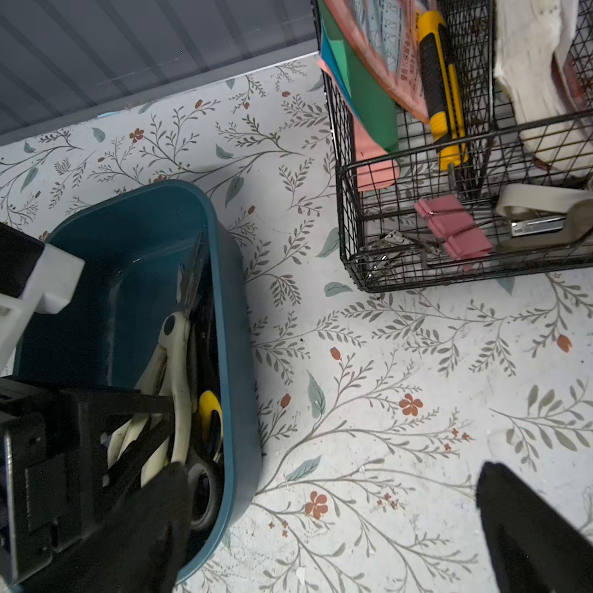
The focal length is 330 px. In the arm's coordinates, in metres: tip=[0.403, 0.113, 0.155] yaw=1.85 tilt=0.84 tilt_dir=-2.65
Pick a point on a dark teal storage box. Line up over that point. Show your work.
Dark teal storage box: pixel (84, 347)
Spot straight below the gripper: (391, 448)
Gap right in the picture ~ -0.253 m
Gap up in the picture ~ 0.071 m
Picture right, in the arm's axes = (cos(yaw), sin(yaw)) = (cos(1.85), sin(1.85)) = (-0.276, 0.961)
Picture up, in the arm's axes = (-sin(yaw), cos(yaw)) = (-0.961, -0.276)
Move = gap right * picture right + gap up * picture up = -0.253 * (-0.276, 0.961) + 0.071 * (-0.961, -0.276) = (0.002, -0.263) m
Goal = tip + move = (0.403, 0.113) + (0.002, -0.263) = (0.405, -0.150) m
Length of the move = sqrt(0.002**2 + (-0.263)**2) = 0.263 m
Lined up before moving (within 0.02 m)? 0.263 >= 0.02, so no
